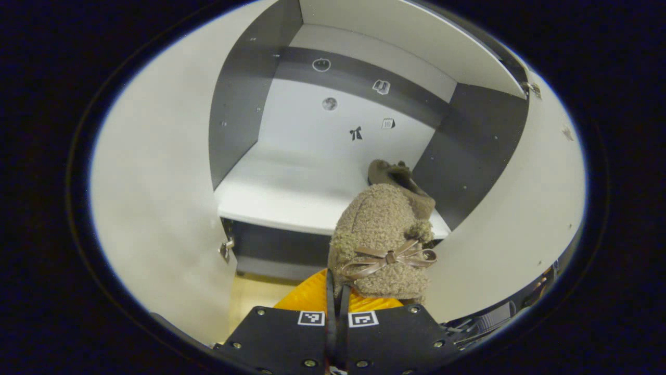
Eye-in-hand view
The camera's distance to the pale cabinet at (291, 192) comes out to 31 centimetres.
The direct distance between point (322, 206) and the pale cabinet at (291, 192) works out to 7 centimetres.
Of point (456, 198) and point (289, 252), the shallower in depth is point (456, 198).
The camera's distance to point (414, 141) comes out to 46 centimetres.
Of point (410, 160) and point (452, 225), the one in front from the camera's view is point (452, 225).
The range from the camera to point (222, 152) is 22 centimetres.
Point (322, 206) has a depth from the camera of 31 centimetres.
